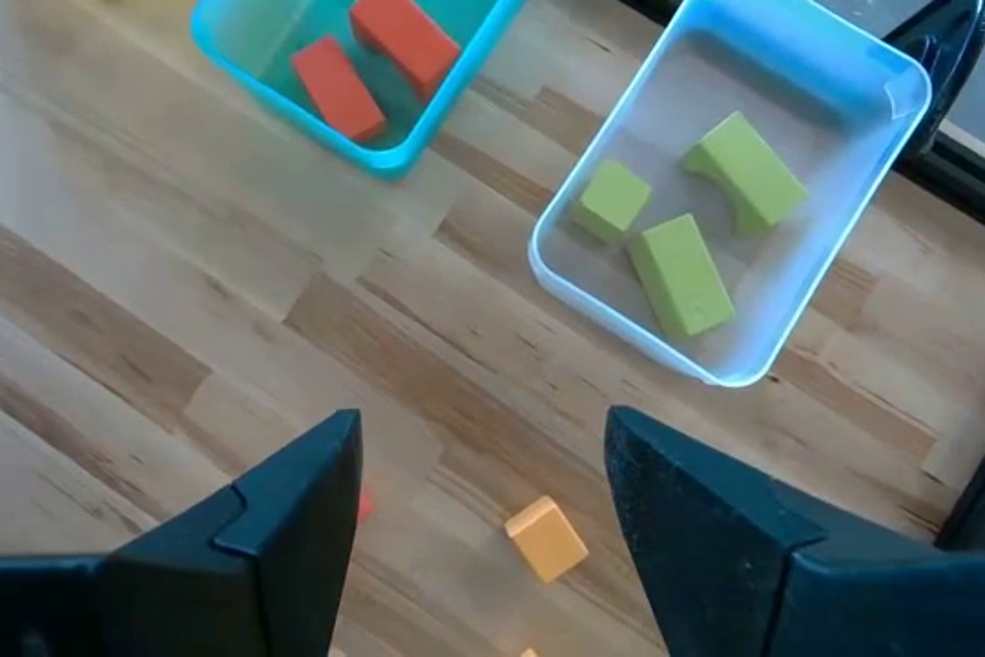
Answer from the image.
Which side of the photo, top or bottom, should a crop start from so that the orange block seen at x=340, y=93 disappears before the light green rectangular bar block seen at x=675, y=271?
top
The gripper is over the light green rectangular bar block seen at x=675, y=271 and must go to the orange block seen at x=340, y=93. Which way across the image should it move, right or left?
left
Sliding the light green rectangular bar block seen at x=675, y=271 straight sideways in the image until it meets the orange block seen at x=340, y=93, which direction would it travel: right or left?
left
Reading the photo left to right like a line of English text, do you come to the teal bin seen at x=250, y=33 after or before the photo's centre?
before
